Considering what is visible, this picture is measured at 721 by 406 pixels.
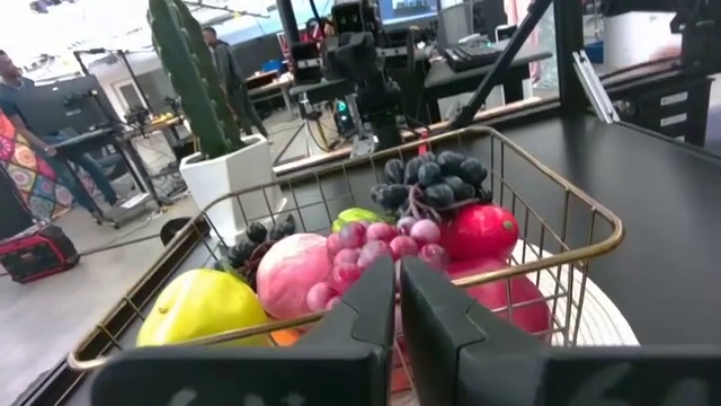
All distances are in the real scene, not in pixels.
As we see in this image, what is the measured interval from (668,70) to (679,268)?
0.608 metres

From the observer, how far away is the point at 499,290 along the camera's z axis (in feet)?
0.657

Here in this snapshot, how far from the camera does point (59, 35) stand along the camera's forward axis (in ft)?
11.963

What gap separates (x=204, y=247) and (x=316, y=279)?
30.9cm

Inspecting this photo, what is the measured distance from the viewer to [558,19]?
63.2 centimetres

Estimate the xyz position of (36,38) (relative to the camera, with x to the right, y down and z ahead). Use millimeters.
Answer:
(-3235, -1658, 3580)

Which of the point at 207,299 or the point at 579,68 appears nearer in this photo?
the point at 207,299

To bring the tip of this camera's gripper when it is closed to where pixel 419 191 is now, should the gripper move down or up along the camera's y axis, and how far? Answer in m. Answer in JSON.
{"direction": "up", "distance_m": 0.030}

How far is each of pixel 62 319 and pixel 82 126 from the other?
2.263m

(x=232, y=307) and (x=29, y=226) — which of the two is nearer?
(x=232, y=307)

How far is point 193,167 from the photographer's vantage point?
51.8cm

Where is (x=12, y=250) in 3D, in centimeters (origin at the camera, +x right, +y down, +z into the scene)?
(-284.1, 35.8, 292.8)

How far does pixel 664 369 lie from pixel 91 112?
466.1 cm

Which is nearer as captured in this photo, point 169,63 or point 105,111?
point 169,63

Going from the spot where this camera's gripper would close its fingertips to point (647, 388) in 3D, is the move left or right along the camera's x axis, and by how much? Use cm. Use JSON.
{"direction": "right", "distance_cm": 1.8}

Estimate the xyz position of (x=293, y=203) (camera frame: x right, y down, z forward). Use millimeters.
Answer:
(-104, -5, 544)

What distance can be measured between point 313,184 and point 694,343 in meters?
0.467

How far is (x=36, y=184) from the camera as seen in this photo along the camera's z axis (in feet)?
10.967

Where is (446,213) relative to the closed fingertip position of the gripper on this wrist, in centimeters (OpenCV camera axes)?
(4.9, -1.4, 15.1)

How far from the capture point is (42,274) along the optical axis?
9.756 feet

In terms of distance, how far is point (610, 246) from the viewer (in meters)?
0.137

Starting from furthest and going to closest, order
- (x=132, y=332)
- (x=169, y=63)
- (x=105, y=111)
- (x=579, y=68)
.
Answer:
(x=105, y=111) > (x=579, y=68) > (x=169, y=63) > (x=132, y=332)

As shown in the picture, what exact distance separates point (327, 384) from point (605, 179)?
40.8cm

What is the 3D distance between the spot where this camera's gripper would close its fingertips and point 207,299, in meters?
0.169

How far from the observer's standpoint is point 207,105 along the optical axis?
1.668 feet

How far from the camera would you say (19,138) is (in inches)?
127.58

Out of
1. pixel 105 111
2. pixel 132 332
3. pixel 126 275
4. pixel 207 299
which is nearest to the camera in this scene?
pixel 207 299
